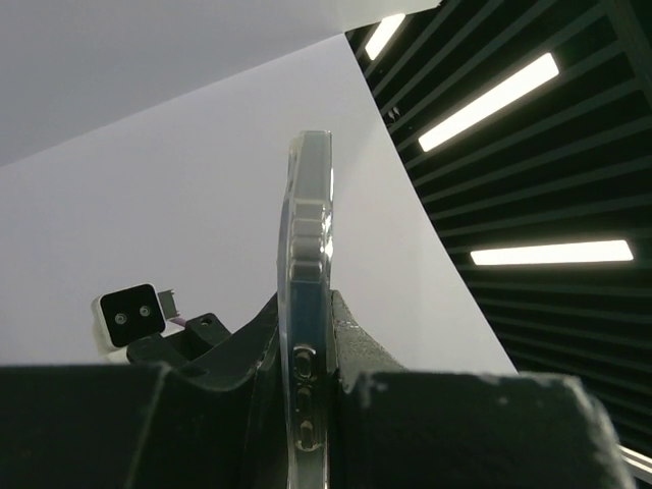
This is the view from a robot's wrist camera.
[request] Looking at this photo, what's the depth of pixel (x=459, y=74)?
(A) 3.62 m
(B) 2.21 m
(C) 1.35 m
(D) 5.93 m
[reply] B
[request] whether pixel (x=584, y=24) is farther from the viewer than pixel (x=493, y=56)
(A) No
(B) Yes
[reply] A
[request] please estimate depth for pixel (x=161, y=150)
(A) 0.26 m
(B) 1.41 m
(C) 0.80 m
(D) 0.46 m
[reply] C
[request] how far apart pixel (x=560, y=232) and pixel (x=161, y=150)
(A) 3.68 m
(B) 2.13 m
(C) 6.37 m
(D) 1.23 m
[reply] B
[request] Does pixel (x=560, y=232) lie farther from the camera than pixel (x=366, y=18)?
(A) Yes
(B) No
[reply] A
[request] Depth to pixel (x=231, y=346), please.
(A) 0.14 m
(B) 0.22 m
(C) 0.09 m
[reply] C
